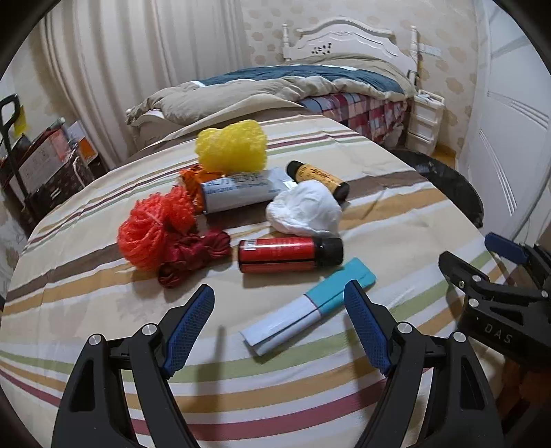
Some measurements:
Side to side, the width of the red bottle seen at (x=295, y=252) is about 2.3 cm.
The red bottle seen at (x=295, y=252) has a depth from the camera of 13.6 cm.
